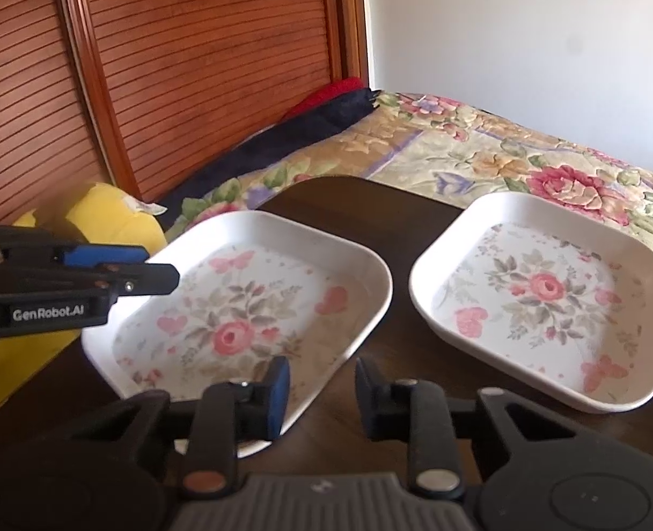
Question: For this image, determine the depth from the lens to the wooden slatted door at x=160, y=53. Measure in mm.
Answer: Somewhere near 619 mm.

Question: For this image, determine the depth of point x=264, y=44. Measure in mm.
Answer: Somewhere near 803 mm.

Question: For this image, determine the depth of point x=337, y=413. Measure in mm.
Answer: Somewhere near 161 mm.

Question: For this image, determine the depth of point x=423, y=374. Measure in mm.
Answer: Somewhere near 171 mm.

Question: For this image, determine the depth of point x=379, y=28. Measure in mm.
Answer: Somewhere near 1743 mm.

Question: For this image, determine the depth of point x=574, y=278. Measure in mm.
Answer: Somewhere near 203 mm.

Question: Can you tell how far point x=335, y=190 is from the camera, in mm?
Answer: It's 307 mm away.

